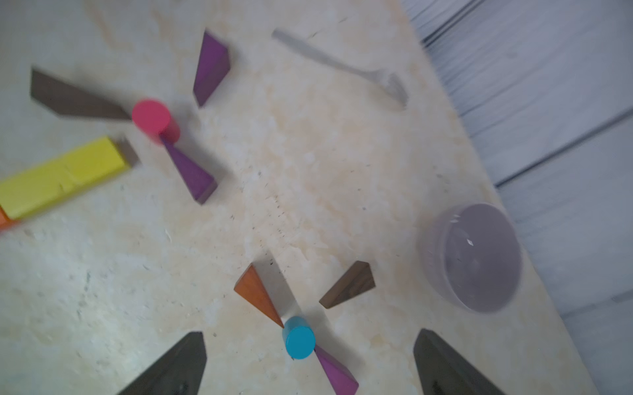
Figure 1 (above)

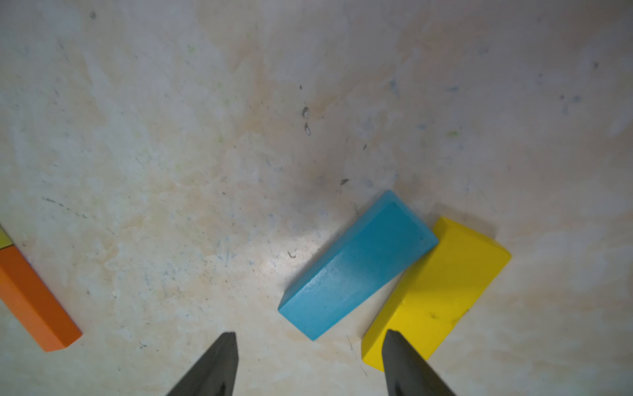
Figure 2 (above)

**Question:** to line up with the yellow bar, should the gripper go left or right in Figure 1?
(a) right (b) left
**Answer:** (b) left

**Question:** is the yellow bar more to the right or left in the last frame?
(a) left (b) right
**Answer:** (b) right

